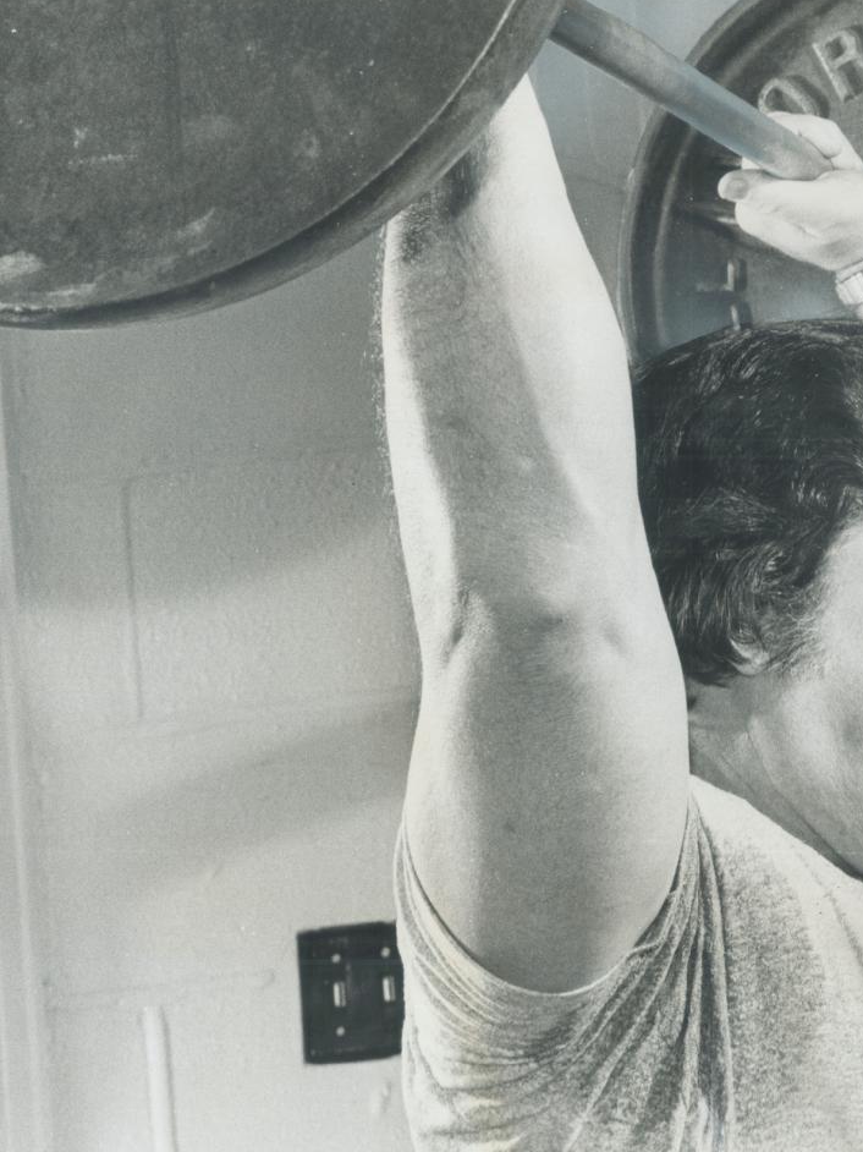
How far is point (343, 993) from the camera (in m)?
3.058
